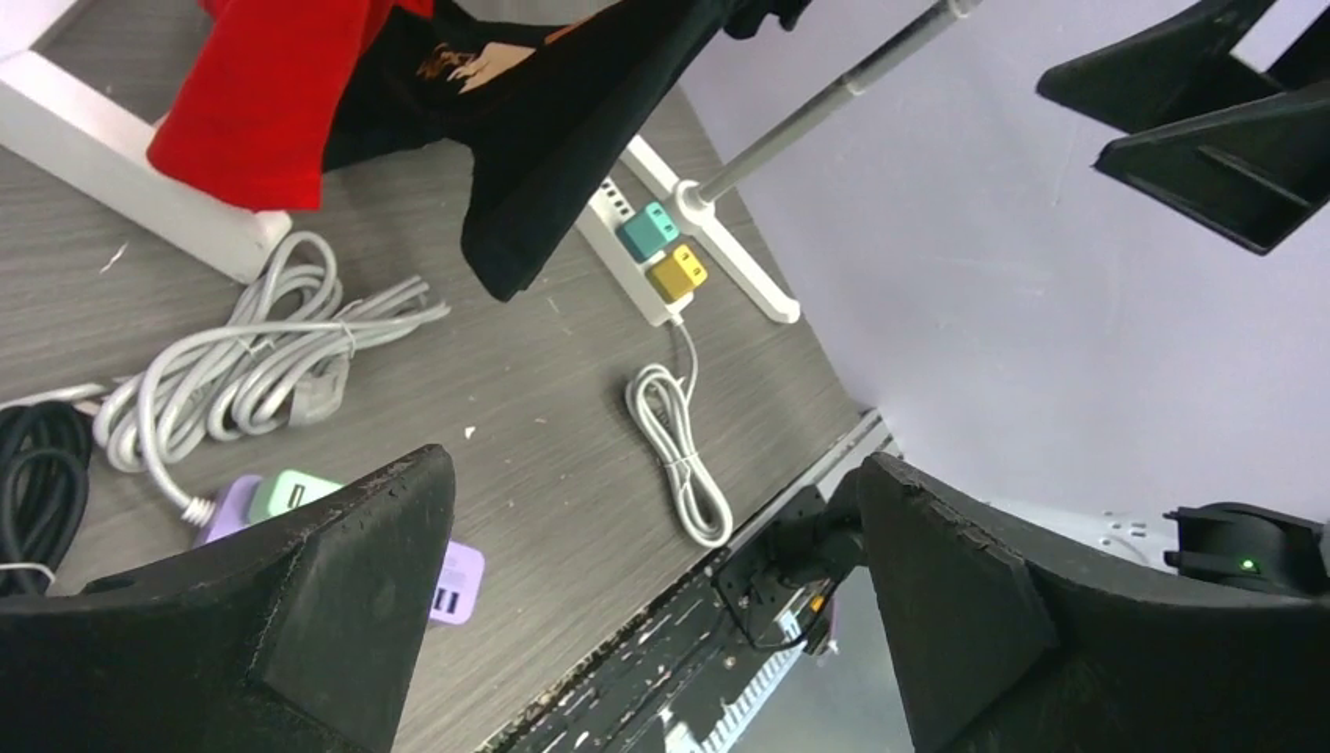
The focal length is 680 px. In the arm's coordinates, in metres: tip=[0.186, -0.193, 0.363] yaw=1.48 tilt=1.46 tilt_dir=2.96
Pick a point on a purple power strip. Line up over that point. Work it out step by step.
Purple power strip: pixel (463, 560)
Spot straight below the gripper: (272, 663)
Offset right in the image ~ 0.088 m
Offset up in the image ~ 0.067 m
Image right, in the arm's axes = (cos(yaw), sin(yaw)) = (cos(1.48), sin(1.48)) = (0.091, 0.996)
Image up, in the arm's axes = (-sin(yaw), cos(yaw)) = (-0.996, 0.091)
Move = offset right * image right + offset up * image up = 0.088 * (0.091, 0.996) + 0.067 * (-0.996, 0.091) = (-0.059, 0.094) m
Target = tip + move = (0.186, -0.193) + (-0.059, 0.094) = (0.127, -0.099) m
Length of the move = sqrt((-0.059)**2 + 0.094**2) = 0.111 m
Lined up before moving (within 0.02 m)? 0.111 >= 0.02, so no
